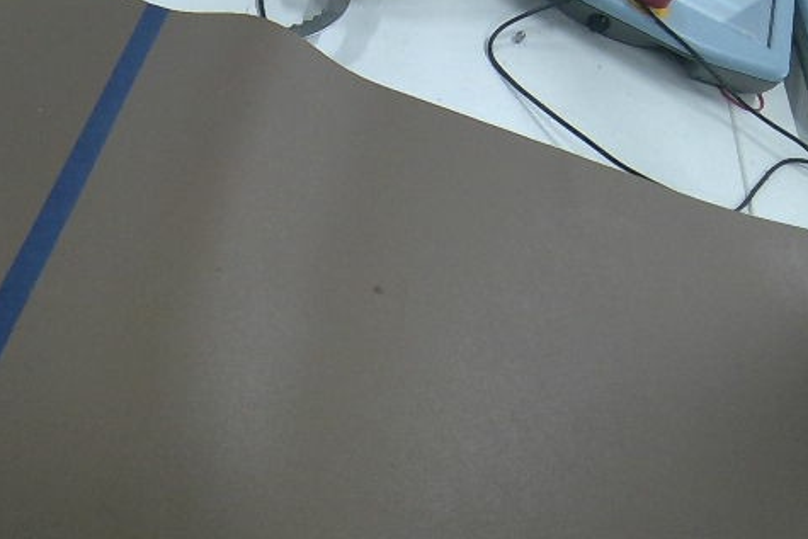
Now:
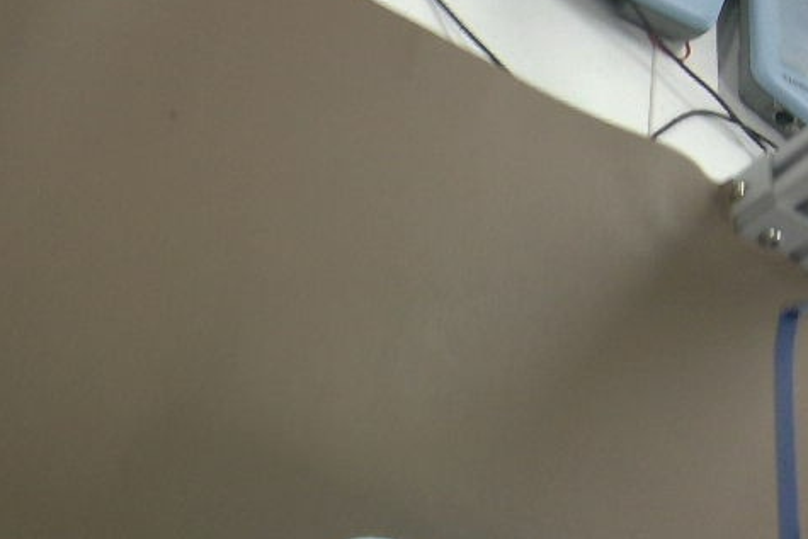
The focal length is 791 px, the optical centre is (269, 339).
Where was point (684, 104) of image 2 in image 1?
[771, 155]
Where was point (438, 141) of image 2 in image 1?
[613, 268]
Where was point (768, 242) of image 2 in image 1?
out of view
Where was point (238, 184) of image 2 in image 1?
[454, 348]
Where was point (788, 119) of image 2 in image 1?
out of view
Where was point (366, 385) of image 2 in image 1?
[623, 537]
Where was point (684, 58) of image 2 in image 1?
[760, 109]
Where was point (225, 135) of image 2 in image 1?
[428, 300]
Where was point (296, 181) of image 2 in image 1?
[502, 334]
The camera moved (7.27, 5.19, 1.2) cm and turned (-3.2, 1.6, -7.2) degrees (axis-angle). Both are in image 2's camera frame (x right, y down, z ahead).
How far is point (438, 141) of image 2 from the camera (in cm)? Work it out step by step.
In image 1: (613, 268)
Lens distortion: small
Without the rotation = (613, 268) rotated by (3.2, -1.6, 7.2) degrees = (598, 267)
Disparity in x = 598 - 438 = 160 px
Pixels from centre = 598 - 269 = 329 px
Depth = (focal length * move right - pixels from centre * move ahead) / disparity = (791 * 7.27 - 329 * 1.2) / 160 = (5750.57 - 394.8) / 160 = 5355.77 / 160 = 33.5 cm
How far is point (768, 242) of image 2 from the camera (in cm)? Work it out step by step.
In image 1: out of view, so can't triangulate
Estimated depth: about 36.1 cm
